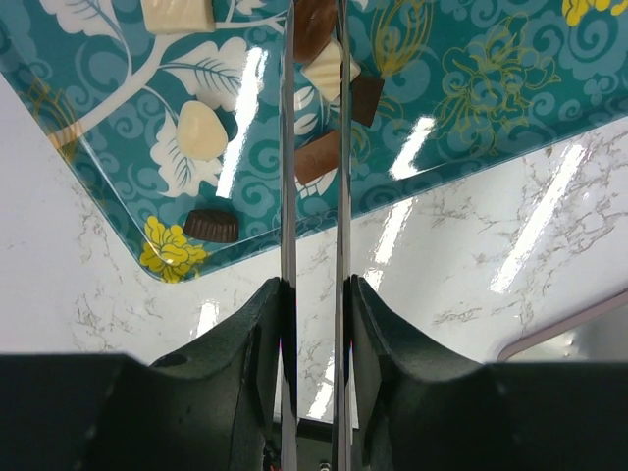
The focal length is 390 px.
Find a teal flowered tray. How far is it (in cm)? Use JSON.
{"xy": [494, 78], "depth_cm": 23.2}
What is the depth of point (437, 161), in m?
0.255
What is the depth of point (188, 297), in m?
0.304
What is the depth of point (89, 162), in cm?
24.8
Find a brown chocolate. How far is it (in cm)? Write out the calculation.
Location: (317, 157)
Edges: (310, 142), (327, 172)
Size in the image = sqrt((327 - 310)^2 + (172 - 142)^2) = 34 px
Actual size: about 2.1 cm
Depth = focal length * actual size / size in the image = 390 * 2.1 / 34 = 24.1 cm
